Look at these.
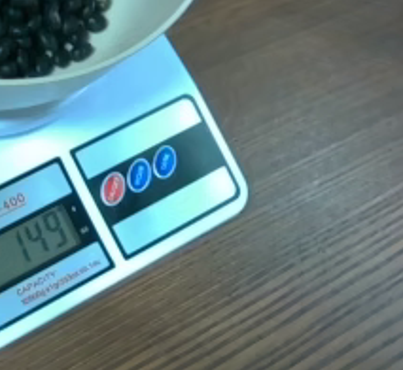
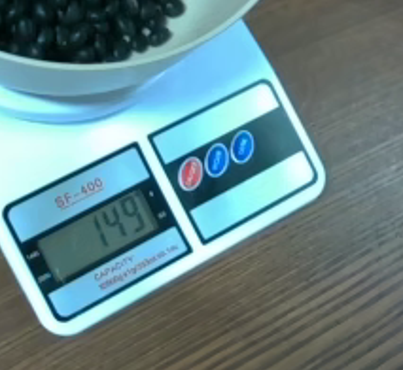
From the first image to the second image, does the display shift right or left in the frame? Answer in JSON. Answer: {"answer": "right"}
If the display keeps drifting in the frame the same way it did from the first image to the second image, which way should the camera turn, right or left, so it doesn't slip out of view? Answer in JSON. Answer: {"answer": "right"}
